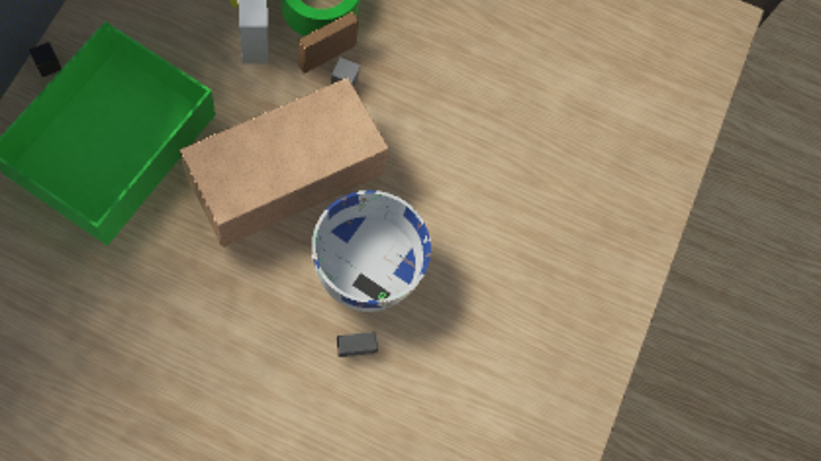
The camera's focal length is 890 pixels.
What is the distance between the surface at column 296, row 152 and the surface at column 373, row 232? 14.6 cm
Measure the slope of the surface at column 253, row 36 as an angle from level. 89°
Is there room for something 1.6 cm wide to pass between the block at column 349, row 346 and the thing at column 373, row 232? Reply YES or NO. YES
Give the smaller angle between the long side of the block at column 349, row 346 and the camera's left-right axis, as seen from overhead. 8°
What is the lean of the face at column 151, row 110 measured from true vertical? 90°
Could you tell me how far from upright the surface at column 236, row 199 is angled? 90°
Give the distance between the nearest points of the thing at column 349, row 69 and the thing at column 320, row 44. 1.8 cm
